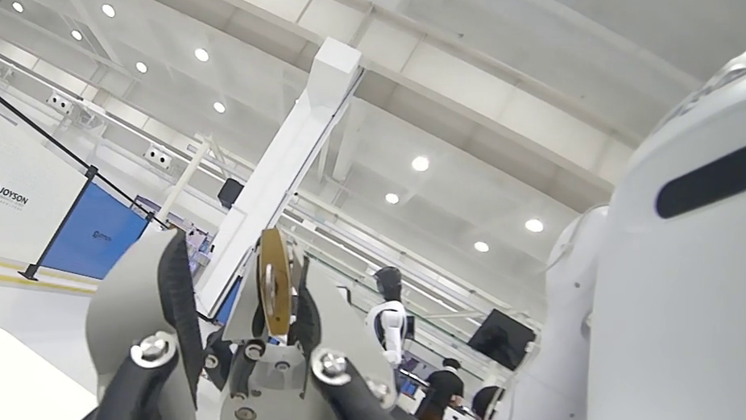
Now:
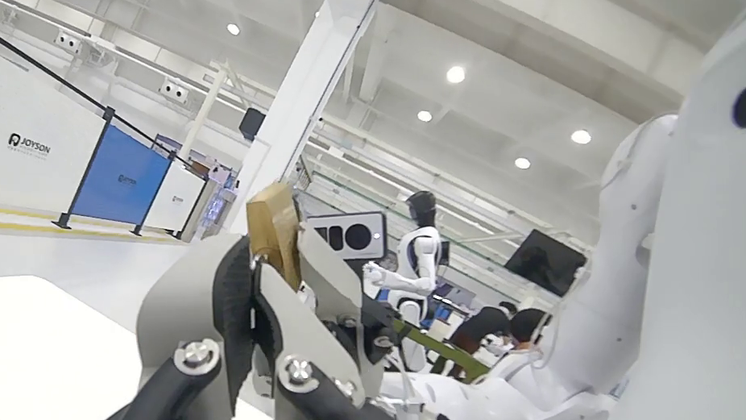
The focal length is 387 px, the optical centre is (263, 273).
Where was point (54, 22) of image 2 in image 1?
[48, 84]
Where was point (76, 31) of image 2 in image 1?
[69, 94]
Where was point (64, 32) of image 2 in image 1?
[57, 94]
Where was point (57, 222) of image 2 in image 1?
[24, 272]
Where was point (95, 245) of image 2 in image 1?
[60, 299]
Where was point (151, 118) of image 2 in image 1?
[133, 180]
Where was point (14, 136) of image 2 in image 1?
out of view
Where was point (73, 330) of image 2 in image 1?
[26, 384]
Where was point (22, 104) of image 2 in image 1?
[6, 155]
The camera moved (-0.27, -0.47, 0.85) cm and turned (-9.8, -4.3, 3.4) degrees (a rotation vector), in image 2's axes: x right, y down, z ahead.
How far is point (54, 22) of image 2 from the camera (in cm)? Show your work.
Match in image 1: (48, 84)
Lens distortion: too large to triangulate
Estimated depth ≈ 647.8 cm
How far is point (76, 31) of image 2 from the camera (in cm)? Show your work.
Match in image 1: (69, 94)
Lens distortion: too large to triangulate
Estimated depth ≈ 650.4 cm
